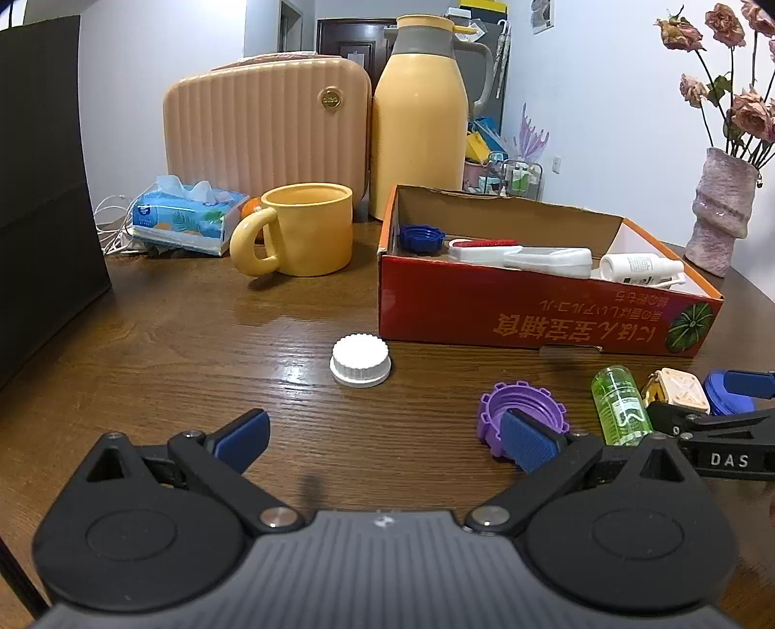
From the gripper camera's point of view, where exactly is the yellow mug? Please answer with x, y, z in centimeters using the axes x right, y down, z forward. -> (-7.3, -9.7, 32.5)
